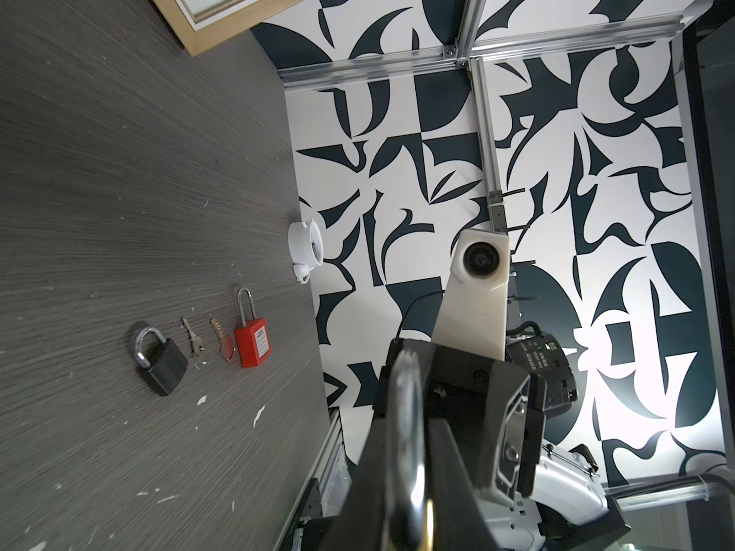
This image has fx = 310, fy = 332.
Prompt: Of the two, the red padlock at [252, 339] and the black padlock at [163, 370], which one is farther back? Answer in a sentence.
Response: Given the red padlock at [252, 339] and the black padlock at [163, 370], the farther one from the lens is the red padlock.

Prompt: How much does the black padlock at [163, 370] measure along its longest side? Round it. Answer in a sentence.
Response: Measured end to end, the black padlock at [163, 370] is approximately 0.05m.

